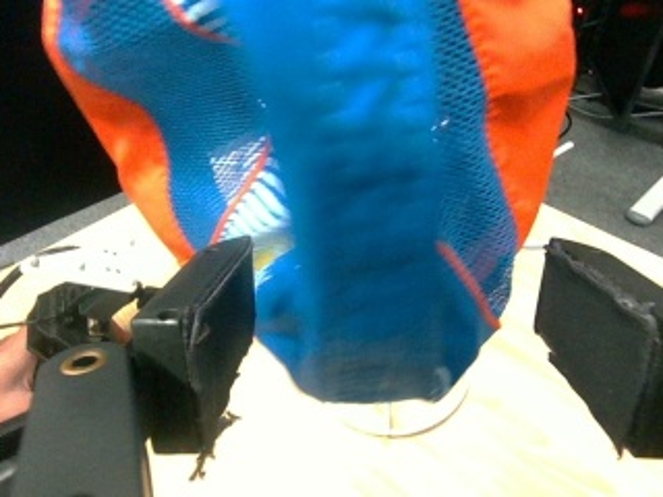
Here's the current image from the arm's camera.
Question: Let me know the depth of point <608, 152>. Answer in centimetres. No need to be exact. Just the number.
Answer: 163

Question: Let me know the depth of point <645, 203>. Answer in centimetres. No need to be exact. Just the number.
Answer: 135

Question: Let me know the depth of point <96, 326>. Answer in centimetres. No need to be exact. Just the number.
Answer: 35

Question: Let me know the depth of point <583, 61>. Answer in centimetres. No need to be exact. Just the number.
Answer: 188

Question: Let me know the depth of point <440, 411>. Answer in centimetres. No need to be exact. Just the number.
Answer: 36

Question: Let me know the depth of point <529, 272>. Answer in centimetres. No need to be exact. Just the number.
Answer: 45

